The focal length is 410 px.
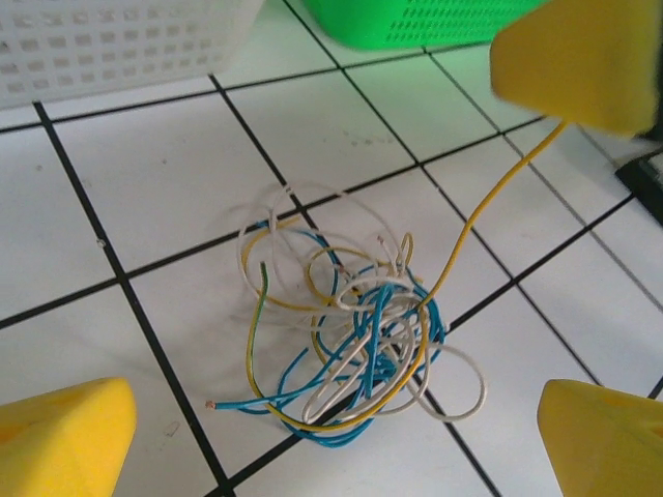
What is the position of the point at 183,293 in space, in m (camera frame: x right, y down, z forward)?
(-0.068, 0.020, 0.191)

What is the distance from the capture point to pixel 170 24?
201 mm

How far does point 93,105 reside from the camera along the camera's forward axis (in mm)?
227

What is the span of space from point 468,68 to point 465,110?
0.204 feet

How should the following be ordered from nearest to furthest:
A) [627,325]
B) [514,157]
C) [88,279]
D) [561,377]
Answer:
1. [88,279]
2. [561,377]
3. [627,325]
4. [514,157]

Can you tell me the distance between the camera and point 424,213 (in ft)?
0.861

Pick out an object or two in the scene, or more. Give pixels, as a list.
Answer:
- cables [357,343]

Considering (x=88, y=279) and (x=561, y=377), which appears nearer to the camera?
(x=88, y=279)

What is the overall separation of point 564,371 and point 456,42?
295 mm

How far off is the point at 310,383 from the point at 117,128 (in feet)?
0.564

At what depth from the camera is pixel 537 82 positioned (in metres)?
0.091

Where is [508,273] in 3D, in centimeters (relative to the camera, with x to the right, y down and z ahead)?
(11.3, 1.5, 25.9)

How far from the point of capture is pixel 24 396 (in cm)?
15.3

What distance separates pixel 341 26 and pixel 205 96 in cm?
12.7

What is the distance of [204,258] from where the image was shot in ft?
0.664

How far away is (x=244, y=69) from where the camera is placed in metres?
0.279

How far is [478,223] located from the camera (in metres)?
0.274

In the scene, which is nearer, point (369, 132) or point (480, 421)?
point (480, 421)
